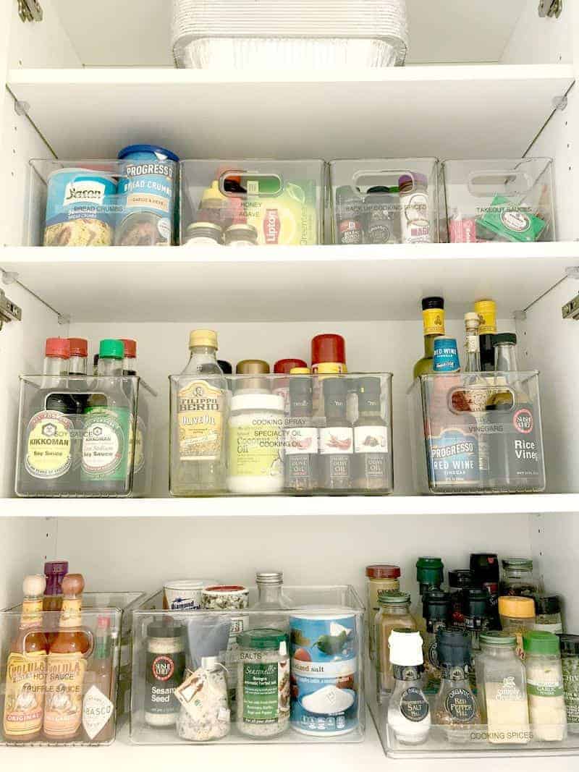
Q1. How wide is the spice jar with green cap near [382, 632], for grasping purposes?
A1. Approx. 46 mm

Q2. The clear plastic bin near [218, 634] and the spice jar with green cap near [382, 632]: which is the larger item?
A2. The clear plastic bin

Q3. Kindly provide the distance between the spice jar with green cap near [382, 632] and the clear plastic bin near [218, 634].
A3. Approx. 180 mm

